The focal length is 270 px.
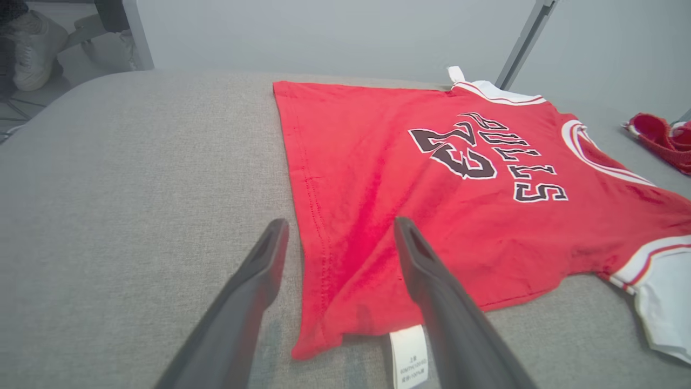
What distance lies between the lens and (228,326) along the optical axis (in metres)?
0.065

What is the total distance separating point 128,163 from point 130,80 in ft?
0.609

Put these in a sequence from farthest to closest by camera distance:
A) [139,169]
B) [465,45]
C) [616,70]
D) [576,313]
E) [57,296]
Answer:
[616,70] > [465,45] > [139,169] > [576,313] > [57,296]

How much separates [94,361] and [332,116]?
0.266 meters

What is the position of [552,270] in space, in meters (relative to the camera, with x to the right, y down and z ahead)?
(0.151, 0.058, 0.189)

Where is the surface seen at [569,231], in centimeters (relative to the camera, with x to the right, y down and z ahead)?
(19.3, 3.6, 22.4)

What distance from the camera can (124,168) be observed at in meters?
0.218

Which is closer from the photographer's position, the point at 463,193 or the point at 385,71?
the point at 463,193

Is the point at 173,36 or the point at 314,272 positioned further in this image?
the point at 173,36

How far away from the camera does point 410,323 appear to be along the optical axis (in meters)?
0.152

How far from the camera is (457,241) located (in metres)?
0.197

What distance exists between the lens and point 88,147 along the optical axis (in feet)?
0.764

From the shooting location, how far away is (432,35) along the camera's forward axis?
0.693 metres

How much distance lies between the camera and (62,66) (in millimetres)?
1037

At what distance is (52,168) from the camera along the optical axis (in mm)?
212

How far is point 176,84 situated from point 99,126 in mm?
107

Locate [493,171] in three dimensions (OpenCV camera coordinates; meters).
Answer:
(0.149, -0.018, 0.265)

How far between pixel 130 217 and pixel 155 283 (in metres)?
0.059

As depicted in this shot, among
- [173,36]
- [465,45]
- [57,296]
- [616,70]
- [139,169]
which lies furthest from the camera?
[616,70]

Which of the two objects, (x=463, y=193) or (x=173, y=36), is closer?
(x=463, y=193)

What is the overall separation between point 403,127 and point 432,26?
0.535m

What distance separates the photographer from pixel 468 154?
27.5cm

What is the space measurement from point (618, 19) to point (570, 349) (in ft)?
3.404
